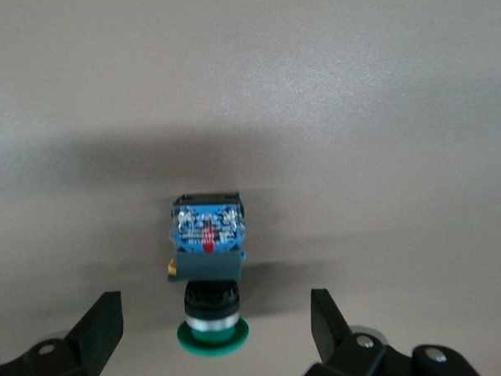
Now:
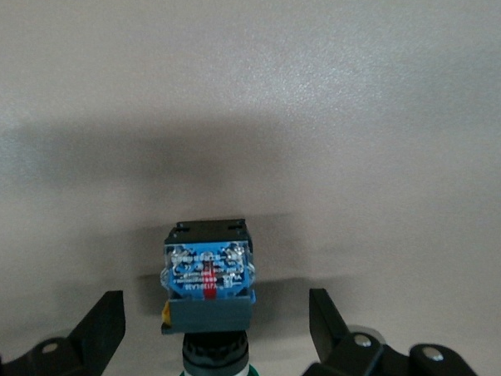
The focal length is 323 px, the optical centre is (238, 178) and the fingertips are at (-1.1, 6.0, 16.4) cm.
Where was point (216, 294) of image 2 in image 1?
[213, 248]
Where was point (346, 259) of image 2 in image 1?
[329, 245]
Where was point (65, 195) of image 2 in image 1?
[85, 197]
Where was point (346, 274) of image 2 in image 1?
[331, 260]
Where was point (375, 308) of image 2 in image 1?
[358, 290]
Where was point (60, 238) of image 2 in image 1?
[83, 230]
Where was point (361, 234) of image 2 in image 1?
[348, 227]
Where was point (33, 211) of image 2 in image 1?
[59, 211]
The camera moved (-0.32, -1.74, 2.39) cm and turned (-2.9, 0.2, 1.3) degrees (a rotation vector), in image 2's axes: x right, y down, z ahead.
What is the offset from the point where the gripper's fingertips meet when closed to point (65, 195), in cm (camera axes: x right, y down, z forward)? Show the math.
Match in image 1: (85, 197)
Lens distortion: small
Corrected for the turn = (85, 197) rotated by (2.9, -0.2, -1.3) degrees = (84, 184)
Shift in x = 84 − 65 = 19 px
Pixels from centre = 84 − 238 = -154 px
Depth = (focal length × move right − pixels from centre × move ahead) / shift = (323 × (-0.32) − (-154) × 2.39) / 19 = (-103.36 − (-368.06)) / 19 = 264.7 / 19 = 13.9 cm
Right of the camera = (x − centre x) × depth / focal length = (65 − 238) × 13.9 / 323 = -7.4 cm
Down from the camera = (y − centre y) × depth / focal length = (195 − 178) × 13.9 / 323 = 0.7 cm
From the fingertips = (right, down, depth) − fingertips = (-7.4, 0.7, 13.9) − (-1.1, 6.0, 16.4) = (-6.3, -5.3, -2.5) cm
Between the fingers? no
